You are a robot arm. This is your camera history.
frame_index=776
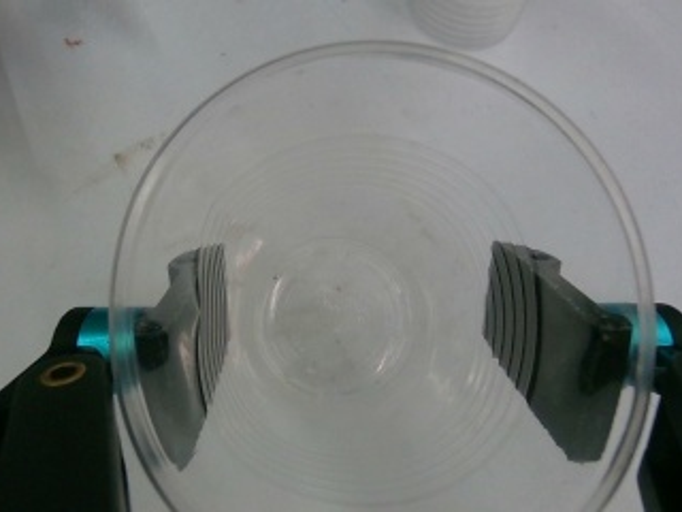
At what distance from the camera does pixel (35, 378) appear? 0.067 m.
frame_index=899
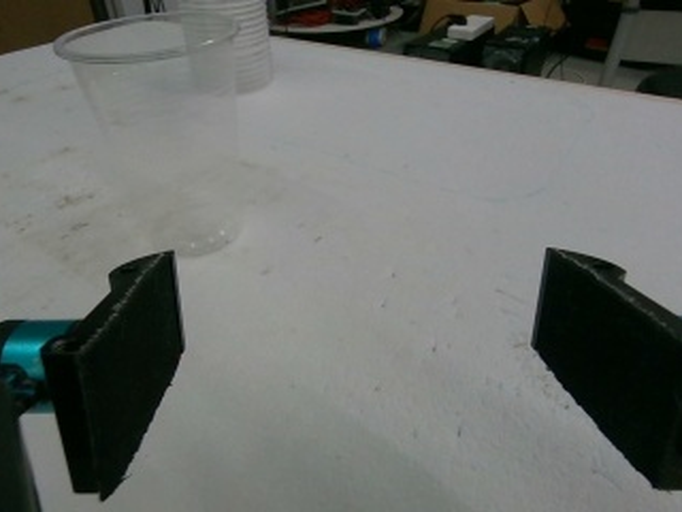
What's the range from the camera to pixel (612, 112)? 0.341 m.
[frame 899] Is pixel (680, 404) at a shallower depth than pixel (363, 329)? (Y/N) Y.
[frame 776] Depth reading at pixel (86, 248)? 0.224 m.
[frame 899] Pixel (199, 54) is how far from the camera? 0.166 m.
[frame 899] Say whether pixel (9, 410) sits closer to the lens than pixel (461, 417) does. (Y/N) Y.
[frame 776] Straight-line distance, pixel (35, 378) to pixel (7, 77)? 0.273 m.
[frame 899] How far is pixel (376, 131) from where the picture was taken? 0.321 m.
